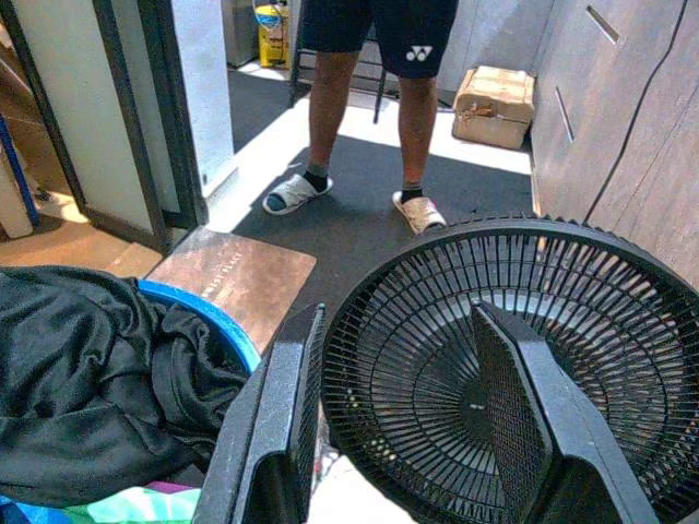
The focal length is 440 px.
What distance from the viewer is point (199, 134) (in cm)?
116.5

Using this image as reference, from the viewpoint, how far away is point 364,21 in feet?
3.542

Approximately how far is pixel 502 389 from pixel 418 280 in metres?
0.276

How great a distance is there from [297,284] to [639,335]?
86.6 cm

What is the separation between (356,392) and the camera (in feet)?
1.415

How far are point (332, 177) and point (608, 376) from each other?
127.2 cm

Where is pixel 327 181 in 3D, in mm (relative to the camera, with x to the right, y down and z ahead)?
(-62, -252, 1435)

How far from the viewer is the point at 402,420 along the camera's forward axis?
431mm

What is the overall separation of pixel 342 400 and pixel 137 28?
909 mm

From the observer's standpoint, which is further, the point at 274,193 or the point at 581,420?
the point at 274,193

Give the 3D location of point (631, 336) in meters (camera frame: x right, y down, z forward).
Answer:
(0.226, 0.061, 0.349)

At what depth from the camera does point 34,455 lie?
0.798 feet

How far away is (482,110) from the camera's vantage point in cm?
175.6

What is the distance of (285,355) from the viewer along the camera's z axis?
0.085 m

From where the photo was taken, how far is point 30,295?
32.0 centimetres

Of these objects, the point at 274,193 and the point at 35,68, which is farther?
the point at 274,193

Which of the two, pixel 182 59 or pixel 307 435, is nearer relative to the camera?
pixel 307 435

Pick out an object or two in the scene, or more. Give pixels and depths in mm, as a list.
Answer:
- wooden board [236,278]: 1132 mm
